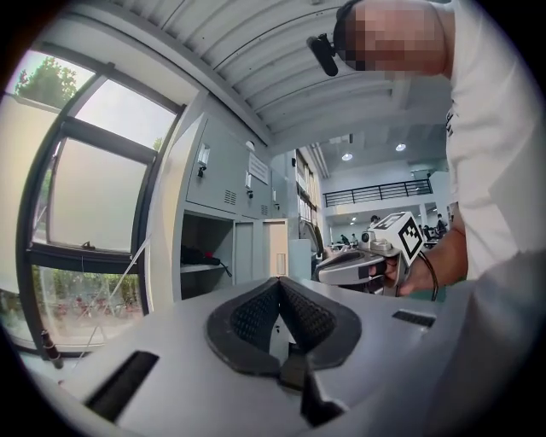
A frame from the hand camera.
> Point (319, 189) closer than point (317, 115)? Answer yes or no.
no
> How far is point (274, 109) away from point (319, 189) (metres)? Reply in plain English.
Around 4.56 metres.
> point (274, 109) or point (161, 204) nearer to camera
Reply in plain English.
The nearer one is point (161, 204).
